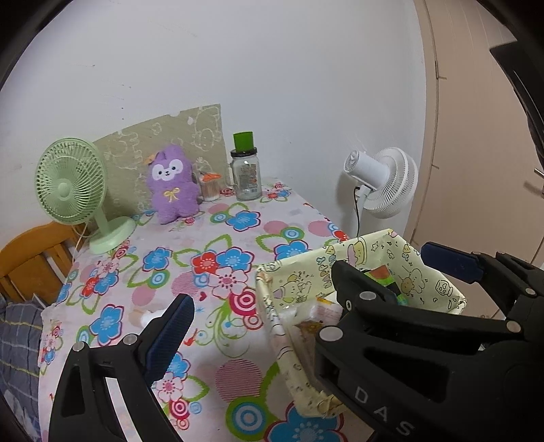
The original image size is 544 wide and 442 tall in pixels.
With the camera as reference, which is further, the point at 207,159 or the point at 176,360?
the point at 207,159

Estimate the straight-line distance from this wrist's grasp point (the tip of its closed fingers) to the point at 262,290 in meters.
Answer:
0.06

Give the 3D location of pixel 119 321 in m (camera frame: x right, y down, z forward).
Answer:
(-0.262, 0.142, 0.262)

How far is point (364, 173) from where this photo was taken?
2.137ft

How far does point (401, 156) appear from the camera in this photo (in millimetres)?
602

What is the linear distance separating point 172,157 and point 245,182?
0.748ft

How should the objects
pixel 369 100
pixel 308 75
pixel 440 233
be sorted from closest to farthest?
pixel 308 75 < pixel 369 100 < pixel 440 233

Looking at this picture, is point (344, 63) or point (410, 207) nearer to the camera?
point (344, 63)

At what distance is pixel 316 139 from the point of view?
70.2cm

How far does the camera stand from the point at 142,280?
34.1 centimetres

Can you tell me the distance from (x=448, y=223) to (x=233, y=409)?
47.78 inches

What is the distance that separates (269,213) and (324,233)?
14.9 centimetres

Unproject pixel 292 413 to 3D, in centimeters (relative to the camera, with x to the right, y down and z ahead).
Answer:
(2.0, 18.9, 16.6)

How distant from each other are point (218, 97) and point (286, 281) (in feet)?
1.87

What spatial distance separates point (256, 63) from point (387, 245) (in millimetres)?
629

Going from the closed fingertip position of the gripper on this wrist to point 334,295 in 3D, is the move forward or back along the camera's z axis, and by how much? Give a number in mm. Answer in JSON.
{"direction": "forward", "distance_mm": 130}

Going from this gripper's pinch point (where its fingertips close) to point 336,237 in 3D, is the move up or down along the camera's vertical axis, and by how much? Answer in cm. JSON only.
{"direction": "up", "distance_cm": 3.6}

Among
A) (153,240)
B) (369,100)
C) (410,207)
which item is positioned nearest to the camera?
(153,240)

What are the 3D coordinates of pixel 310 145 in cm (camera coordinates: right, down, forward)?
(13.3, -33.8, 70.7)

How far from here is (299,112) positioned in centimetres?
62.2

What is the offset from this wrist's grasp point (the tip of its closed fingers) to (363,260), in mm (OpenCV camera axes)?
(120, -4, 131)

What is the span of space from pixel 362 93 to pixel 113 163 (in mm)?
938

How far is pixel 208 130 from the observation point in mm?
555

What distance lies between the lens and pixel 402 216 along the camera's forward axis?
1128 millimetres

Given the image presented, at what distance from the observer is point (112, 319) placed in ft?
0.86

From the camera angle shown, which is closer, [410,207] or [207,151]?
[207,151]

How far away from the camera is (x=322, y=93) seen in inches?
23.82
